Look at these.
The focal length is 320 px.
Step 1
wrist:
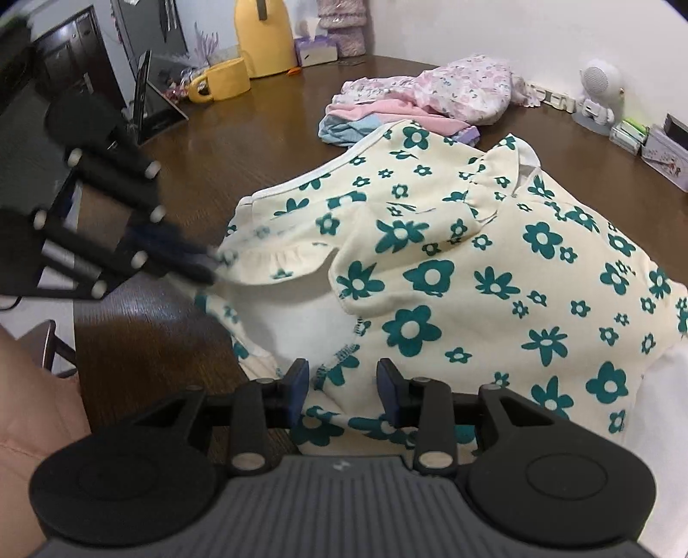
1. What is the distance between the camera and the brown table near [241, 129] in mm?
429mm
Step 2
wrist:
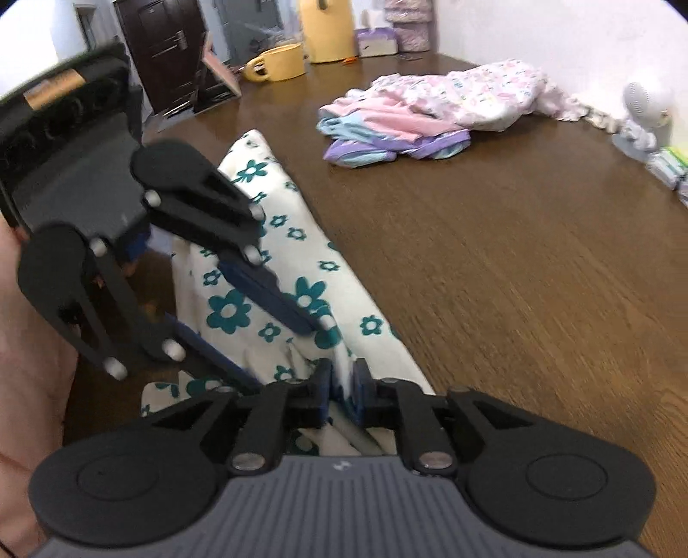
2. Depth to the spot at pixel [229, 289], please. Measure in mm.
203mm
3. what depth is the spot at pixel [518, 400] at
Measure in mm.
157mm
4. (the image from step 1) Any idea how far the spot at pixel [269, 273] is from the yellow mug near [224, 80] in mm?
591mm
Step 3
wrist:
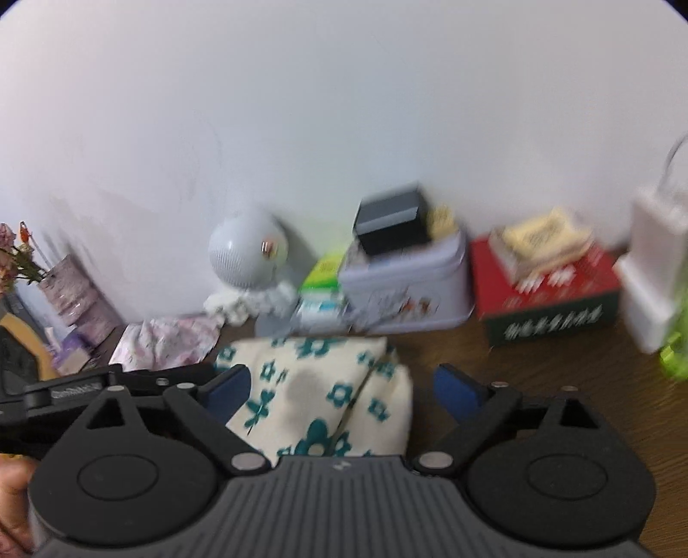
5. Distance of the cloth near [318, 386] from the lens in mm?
170mm
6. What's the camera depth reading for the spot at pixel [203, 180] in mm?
338mm
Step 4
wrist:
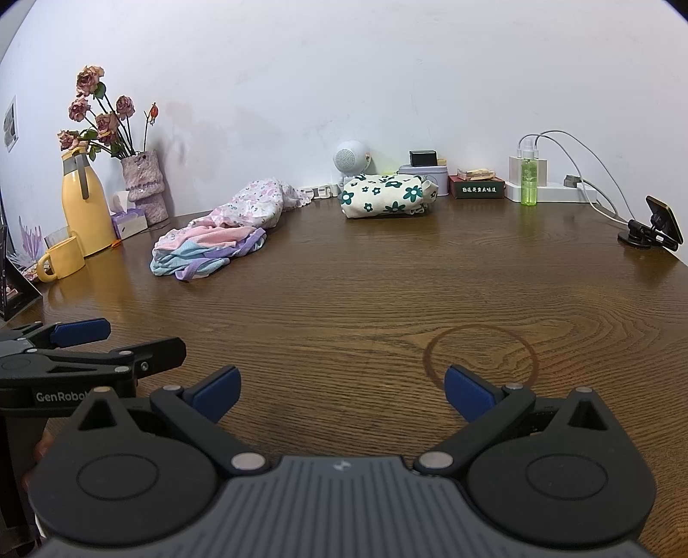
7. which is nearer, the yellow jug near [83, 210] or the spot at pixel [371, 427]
The spot at pixel [371, 427]
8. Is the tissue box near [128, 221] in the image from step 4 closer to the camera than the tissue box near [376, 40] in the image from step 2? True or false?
False
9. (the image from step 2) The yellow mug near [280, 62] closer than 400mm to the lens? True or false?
False
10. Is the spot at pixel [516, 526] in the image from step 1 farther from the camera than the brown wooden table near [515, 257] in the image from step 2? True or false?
False
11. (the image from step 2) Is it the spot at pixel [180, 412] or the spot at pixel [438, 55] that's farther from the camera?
The spot at pixel [438, 55]
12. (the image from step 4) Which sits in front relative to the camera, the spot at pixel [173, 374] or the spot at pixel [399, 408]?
The spot at pixel [399, 408]
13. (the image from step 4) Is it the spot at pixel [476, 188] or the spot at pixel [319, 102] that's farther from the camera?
The spot at pixel [319, 102]
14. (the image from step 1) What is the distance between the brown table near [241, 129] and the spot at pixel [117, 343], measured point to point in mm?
366mm
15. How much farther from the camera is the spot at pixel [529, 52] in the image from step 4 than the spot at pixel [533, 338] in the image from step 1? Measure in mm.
311mm
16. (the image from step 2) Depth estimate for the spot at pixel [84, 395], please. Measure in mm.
191mm
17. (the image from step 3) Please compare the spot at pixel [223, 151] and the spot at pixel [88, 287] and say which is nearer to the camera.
The spot at pixel [223, 151]
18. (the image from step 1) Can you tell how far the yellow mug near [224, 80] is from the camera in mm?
540mm
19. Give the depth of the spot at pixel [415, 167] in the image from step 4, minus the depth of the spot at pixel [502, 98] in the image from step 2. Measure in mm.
325mm
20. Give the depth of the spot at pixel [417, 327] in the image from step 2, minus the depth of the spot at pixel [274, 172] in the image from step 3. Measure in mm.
-107mm
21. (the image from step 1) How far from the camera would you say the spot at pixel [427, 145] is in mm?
274mm
